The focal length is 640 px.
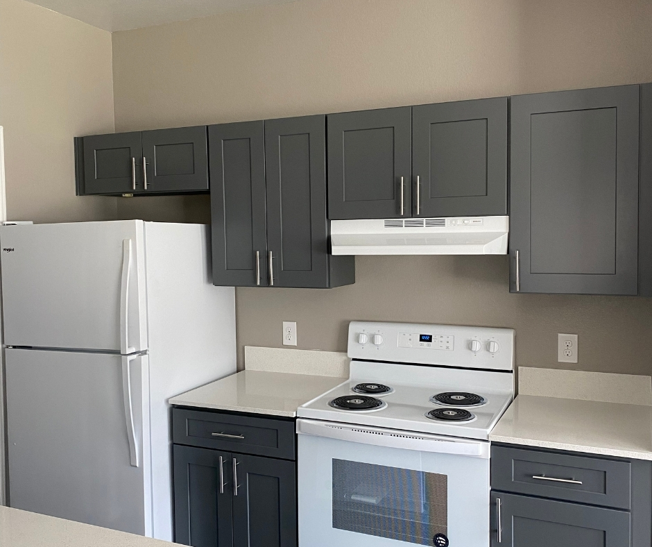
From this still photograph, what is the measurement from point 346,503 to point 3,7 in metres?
2.70

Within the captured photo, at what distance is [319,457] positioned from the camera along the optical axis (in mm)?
2506

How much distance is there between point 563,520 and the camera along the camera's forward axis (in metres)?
2.15

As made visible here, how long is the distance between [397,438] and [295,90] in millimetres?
1764

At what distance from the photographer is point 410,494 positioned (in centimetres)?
236

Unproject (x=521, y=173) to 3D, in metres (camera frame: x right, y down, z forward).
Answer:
(0.74, -0.38, 2.42)

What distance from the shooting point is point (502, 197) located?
245 centimetres

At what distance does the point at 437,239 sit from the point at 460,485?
93 centimetres

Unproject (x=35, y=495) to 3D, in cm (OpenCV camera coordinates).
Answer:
(-130, 99, 286)

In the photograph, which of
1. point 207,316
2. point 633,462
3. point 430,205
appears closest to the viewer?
point 633,462

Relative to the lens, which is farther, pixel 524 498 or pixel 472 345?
pixel 472 345

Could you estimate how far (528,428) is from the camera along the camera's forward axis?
2.29 meters

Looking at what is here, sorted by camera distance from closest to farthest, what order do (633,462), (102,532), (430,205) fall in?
(102,532)
(633,462)
(430,205)

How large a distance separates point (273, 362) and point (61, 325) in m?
1.05

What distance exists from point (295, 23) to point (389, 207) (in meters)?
1.16

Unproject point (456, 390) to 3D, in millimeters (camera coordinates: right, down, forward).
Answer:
(577, 518, 2832)

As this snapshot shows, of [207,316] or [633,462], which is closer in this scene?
[633,462]

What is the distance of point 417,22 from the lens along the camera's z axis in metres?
2.88

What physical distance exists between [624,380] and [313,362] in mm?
1412

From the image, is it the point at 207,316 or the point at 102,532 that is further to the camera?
the point at 207,316

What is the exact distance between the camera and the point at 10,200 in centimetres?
302

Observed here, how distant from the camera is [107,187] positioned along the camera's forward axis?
3.25 metres

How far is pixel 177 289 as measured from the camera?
9.36ft
